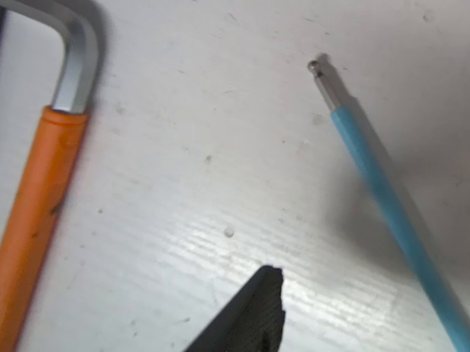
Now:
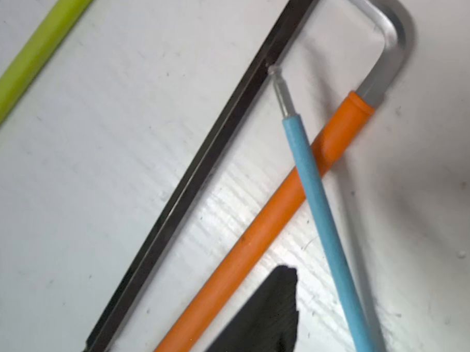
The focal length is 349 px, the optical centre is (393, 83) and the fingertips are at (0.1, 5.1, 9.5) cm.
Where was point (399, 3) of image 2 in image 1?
out of view
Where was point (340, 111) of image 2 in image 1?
[39, 134]
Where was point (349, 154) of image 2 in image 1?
[83, 171]
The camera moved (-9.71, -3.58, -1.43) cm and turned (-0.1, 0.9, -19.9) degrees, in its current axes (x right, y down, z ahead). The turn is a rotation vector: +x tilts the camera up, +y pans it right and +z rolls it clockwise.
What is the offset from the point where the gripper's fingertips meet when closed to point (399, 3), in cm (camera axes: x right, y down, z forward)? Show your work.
In image 1: out of view, so can't triangulate
Depth by eye ≈ 13.5 cm
Right of the camera ≈ 0.2 cm
Down from the camera ≈ -2.9 cm
From the fingertips = (right, down, depth) - fingertips = (0.2, -2.9, 13.5) - (0.1, 5.1, 9.5) = (0.1, -8.0, 4.0) cm
Between the fingers? no
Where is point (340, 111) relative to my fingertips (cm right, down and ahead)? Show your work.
In image 1: (39, 134)
Lens distortion: small
Corrected for the turn = (39, 134) rotated by (0.1, -0.9, 19.9) degrees = (32, 8)
Disparity in x = 32 - 340 = -308 px
Pixels from centre = 32 - 393 = -361 px
Depth = (focal length * move right - pixels from centre * move ahead) / disparity = (349 * (-9.71) - (-361) * (-1.43)) / (-308) = (-3388.79 - 516.23) / (-308) = -3905.02 / (-308) = 12.7 cm
Right of the camera = (x - centre x) * depth / focal length = (340 - 393) * 12.7 / 349 = -1.9 cm
Down from the camera = (y - centre y) * depth / focal length = (111 - 83) * 12.7 / 349 = 1.0 cm
From the fingertips = (right, down, depth) - fingertips = (-1.9, 1.0, 12.7) - (0.1, 5.1, 9.5) = (-2.0, -4.1, 3.2) cm
Between the fingers? no
